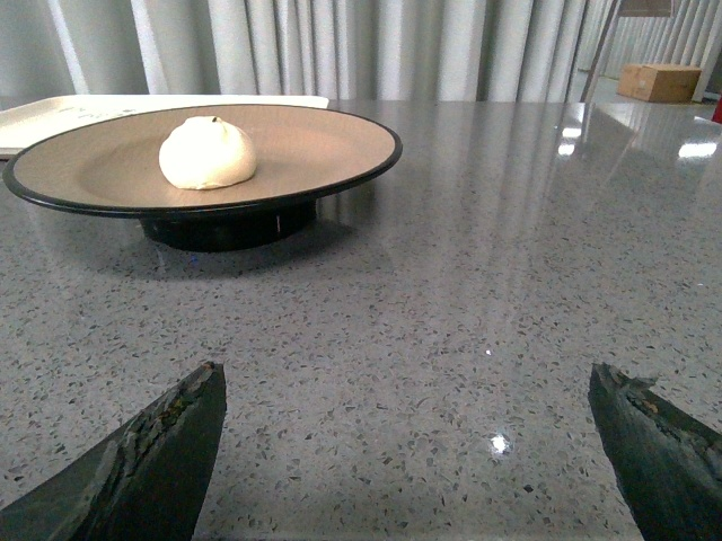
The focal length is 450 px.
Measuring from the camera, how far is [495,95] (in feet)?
2.303

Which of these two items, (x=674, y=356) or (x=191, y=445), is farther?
(x=674, y=356)

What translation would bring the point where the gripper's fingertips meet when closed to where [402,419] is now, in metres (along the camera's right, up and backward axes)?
(0.006, -0.027, -0.053)

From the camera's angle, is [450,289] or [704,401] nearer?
[704,401]

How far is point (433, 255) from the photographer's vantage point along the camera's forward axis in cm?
25.7

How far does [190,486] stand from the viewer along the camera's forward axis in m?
0.084

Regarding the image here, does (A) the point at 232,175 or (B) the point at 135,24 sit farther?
(B) the point at 135,24

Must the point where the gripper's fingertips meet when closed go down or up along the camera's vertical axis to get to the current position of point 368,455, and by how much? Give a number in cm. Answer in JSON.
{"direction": "down", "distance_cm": 3.4}

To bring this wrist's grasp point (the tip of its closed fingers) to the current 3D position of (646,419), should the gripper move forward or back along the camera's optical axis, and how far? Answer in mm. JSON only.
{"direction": "back", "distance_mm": 19}

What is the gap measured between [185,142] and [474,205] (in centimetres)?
19.8

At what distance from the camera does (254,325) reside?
0.650 ft

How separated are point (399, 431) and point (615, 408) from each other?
7.4 cm

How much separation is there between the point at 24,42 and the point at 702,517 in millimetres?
925

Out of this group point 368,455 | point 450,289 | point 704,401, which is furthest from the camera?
point 450,289

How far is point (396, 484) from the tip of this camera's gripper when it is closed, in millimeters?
50

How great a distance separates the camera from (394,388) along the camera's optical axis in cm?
16.5

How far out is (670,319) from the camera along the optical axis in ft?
0.675

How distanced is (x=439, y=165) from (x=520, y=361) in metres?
0.268

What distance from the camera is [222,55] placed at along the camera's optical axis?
0.665 metres

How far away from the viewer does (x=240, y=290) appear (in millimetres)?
223

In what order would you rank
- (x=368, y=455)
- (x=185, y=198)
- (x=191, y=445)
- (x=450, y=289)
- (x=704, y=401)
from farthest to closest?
(x=185, y=198) → (x=450, y=289) → (x=704, y=401) → (x=368, y=455) → (x=191, y=445)

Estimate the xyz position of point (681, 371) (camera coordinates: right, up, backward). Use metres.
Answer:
(0.126, -0.038, -0.175)

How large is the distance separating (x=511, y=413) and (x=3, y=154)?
0.469 metres

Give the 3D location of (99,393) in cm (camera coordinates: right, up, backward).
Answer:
(-9.5, -4.3, -16.1)

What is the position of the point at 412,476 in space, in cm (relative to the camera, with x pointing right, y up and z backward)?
(1.5, -6.0, -13.4)

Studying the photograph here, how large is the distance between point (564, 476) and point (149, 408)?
0.391 feet

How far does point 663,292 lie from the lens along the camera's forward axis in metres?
0.226
